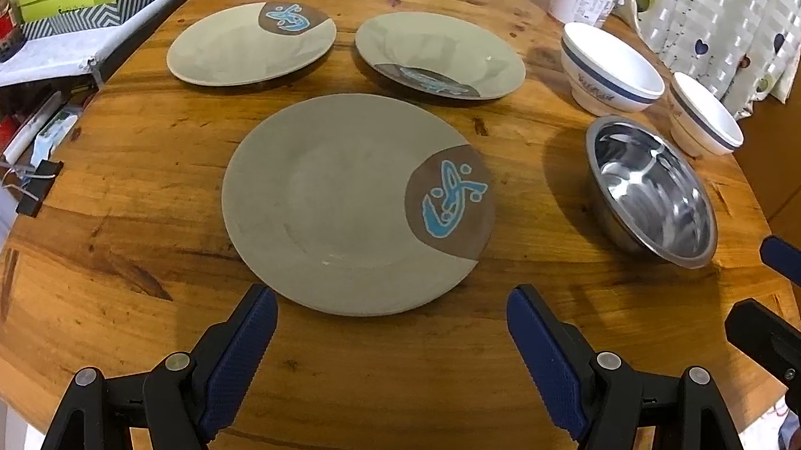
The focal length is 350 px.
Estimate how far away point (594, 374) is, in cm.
6.5
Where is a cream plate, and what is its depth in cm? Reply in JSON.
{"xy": [357, 202], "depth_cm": 19.2}
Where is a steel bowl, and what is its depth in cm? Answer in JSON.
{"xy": [654, 205], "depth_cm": 21.6}
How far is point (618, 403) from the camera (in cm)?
5.3
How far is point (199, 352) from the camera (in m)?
0.072
